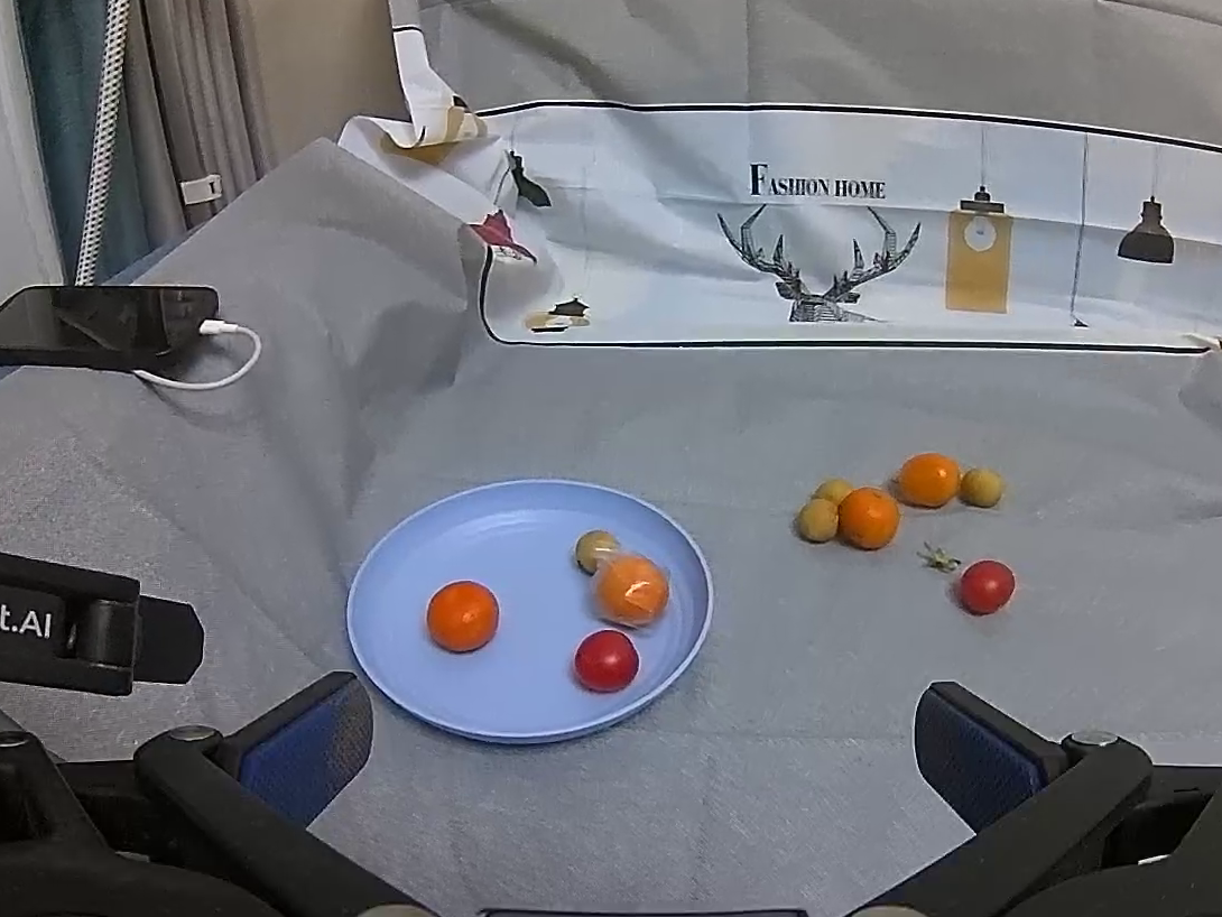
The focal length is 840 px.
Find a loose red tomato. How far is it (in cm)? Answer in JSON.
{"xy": [987, 586], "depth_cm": 45.0}
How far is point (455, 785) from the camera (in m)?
0.372
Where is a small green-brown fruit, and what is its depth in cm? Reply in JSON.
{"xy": [595, 547], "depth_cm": 47.8}
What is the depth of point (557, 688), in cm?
41.8
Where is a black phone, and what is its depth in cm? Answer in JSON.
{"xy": [92, 320], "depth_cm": 41.1}
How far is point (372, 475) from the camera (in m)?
0.543
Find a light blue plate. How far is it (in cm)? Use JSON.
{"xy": [428, 572], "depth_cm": 47.7}
